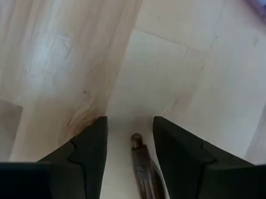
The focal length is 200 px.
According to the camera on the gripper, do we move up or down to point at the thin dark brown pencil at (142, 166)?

Down.

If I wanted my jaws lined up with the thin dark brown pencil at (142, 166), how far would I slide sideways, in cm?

0.6 cm to the right.

